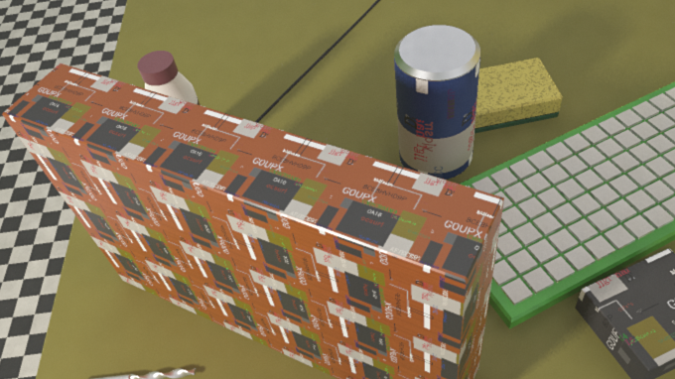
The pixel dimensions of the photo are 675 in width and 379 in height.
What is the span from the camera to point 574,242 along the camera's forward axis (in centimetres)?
47.3

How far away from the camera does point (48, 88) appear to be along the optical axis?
1.268 ft

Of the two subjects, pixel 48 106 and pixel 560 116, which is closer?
pixel 48 106

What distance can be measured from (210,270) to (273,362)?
9.9cm

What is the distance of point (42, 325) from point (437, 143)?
1.045 m

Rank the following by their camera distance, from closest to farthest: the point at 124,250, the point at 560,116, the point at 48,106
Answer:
the point at 48,106, the point at 124,250, the point at 560,116

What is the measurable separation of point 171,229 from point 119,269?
0.472ft

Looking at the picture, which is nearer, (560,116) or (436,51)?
(436,51)

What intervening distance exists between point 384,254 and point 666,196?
0.321m

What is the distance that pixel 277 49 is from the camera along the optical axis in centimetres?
70.3

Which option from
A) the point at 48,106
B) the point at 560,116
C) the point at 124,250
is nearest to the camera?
the point at 48,106

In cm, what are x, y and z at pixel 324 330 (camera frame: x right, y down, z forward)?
(-0.8, 8.9, 38.5)

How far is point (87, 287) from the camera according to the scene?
52.0cm

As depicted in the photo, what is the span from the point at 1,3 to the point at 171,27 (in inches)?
65.30

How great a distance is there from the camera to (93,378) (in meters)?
0.458

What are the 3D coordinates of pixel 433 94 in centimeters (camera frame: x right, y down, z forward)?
(7.3, -7.2, 47.1)

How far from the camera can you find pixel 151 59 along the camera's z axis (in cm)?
52.0

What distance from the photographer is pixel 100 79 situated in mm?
386

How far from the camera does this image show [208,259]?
1.278 feet

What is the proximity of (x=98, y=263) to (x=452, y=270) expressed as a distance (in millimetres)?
371

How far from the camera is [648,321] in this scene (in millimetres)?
413

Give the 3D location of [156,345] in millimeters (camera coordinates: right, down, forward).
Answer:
(-140, 121, 477)
